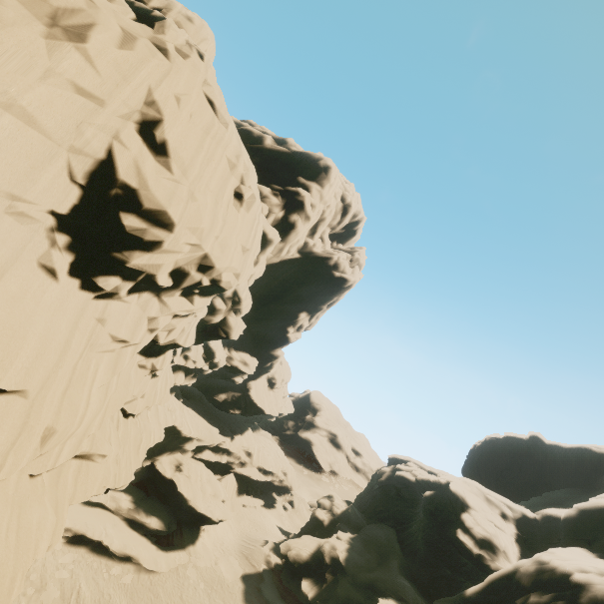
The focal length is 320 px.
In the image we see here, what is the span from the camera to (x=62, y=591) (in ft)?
73.7

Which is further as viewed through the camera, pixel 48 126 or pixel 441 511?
pixel 441 511

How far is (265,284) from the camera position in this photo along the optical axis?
135 feet

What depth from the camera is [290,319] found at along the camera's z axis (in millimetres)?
47207

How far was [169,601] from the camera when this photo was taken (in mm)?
25625

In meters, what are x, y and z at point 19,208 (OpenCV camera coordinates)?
(-7.79, -2.58, 8.79)

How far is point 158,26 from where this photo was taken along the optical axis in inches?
563

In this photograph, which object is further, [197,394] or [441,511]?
[197,394]

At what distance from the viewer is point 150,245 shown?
11849 mm

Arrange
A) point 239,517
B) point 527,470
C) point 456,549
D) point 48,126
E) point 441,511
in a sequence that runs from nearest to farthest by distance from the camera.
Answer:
point 48,126, point 456,549, point 441,511, point 239,517, point 527,470

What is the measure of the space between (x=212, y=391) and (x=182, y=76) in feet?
144

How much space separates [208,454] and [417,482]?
90.6 ft

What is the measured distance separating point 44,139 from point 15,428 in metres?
7.88

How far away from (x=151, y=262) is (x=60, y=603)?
26.9m

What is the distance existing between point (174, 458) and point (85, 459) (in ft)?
92.6

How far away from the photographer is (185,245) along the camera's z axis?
1304 centimetres

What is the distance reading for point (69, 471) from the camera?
35.4ft

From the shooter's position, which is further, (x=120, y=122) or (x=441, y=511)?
(x=441, y=511)

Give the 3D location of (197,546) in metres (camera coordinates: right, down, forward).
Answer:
(-10.63, 24.71, 31.87)

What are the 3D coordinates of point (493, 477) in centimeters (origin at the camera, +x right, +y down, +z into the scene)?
(3155, 2898, 5247)

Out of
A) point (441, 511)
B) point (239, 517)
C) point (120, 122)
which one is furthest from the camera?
point (239, 517)

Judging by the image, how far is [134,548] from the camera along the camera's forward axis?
2750cm

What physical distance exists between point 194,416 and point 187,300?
2981 centimetres
